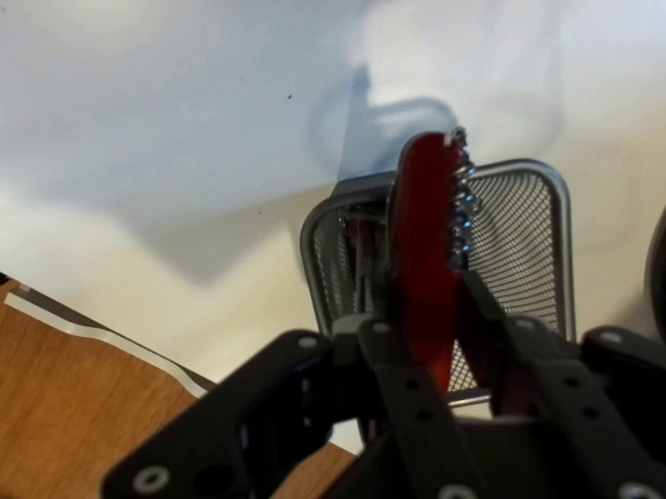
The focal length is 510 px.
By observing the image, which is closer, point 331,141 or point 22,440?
point 331,141

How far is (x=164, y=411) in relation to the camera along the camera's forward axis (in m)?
1.263

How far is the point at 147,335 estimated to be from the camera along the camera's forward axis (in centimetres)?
32.1

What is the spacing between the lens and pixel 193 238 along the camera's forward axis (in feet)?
0.987

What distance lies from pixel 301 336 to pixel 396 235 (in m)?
0.057

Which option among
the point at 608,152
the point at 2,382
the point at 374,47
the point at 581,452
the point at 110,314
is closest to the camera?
the point at 581,452

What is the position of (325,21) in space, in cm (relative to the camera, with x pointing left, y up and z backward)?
(0.4, 11.8, -26.4)

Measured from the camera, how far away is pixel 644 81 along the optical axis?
28.1cm

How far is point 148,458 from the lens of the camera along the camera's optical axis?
0.279ft

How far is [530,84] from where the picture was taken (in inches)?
11.00

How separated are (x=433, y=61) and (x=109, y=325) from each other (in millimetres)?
248

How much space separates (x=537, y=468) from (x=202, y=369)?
10.90 inches

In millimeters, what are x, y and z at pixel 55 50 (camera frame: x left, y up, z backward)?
(144, 104, -265)

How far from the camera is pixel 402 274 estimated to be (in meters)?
0.161

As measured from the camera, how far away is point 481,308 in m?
0.140

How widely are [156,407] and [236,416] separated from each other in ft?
4.219

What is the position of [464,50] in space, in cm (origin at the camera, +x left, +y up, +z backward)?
(-7.0, 10.6, -27.2)

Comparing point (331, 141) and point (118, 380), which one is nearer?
point (331, 141)

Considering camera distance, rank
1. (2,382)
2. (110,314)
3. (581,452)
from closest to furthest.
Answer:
1. (581,452)
2. (110,314)
3. (2,382)

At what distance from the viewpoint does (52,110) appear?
0.275 meters

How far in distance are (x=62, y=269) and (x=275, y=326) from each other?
132mm

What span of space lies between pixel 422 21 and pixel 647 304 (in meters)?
0.229

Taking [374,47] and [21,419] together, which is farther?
[21,419]
